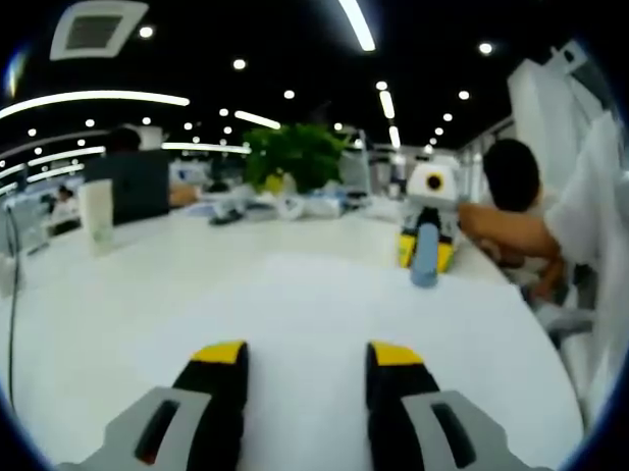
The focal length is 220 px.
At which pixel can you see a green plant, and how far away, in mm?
[295, 154], 497 mm

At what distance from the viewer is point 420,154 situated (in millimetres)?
5326

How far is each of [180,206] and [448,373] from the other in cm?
105.3

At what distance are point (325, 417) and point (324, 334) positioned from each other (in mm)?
61

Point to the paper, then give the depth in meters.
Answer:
(295,297), 0.176 meters

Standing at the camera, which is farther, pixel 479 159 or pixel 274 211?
pixel 479 159

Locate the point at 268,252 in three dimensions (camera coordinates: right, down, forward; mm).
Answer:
(-64, 23, 298)

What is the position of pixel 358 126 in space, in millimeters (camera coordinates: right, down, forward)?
(1125, -2796, 5010)

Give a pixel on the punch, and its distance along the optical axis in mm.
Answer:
(425, 258), 192 mm

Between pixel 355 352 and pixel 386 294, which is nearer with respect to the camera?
pixel 355 352

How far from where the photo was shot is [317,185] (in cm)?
58.0

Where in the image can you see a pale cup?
(96, 210)

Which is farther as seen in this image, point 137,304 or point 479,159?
point 479,159

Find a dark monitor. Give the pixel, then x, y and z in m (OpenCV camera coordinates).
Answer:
[142, 185], at (-0.550, -0.168, 0.520)

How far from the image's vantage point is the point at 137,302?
147 mm

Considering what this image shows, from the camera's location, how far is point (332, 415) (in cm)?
7.2

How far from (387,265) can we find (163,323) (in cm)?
24.5

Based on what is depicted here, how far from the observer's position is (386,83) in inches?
120.44

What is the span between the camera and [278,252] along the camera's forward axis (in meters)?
0.299

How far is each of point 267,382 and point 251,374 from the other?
11 mm

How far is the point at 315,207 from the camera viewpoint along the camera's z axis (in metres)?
0.539

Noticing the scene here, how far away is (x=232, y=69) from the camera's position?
2752 millimetres
